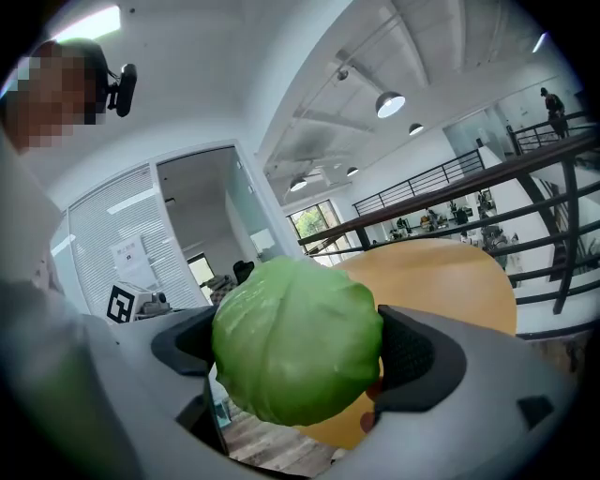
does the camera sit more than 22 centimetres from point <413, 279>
yep
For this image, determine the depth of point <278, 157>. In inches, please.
around 152.2 inches
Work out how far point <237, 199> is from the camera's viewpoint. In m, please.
around 1.980 metres
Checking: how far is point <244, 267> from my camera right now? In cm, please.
around 245.2 centimetres
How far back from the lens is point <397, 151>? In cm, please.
around 419.6 centimetres
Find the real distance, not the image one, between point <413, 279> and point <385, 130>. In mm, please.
around 6252 millimetres
